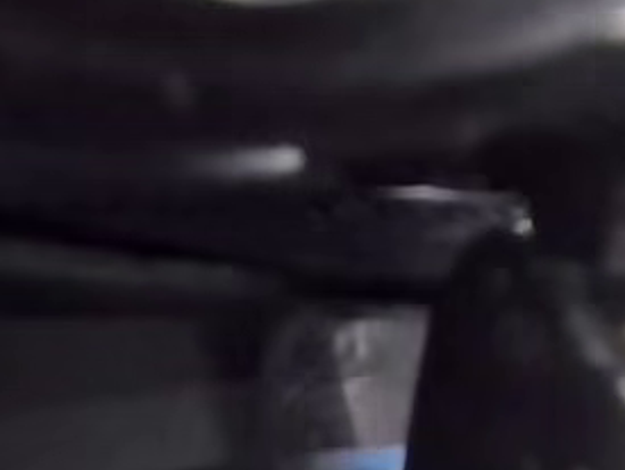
What's the distance from my viewpoint to pixel (80, 298)?
About 0.073 m

Give the 3D distance separating pixel (80, 298) and pixel (30, 282).
About 0.005 m

Let me know the depth of pixel (367, 262).
About 0.074 m

Of pixel (453, 48) and pixel (69, 305), which has the smaller depth?
Pixel (453, 48)

I want to know how far pixel (39, 405) is from the camera.
About 0.073 m

How far is pixel (30, 282) from me, looking through this camera?
About 0.072 m

Pixel (69, 305) is how far from pixel (55, 164)?
About 0.018 m

Find out if pixel (55, 164) is farther than 0.03 m from the camera
Yes

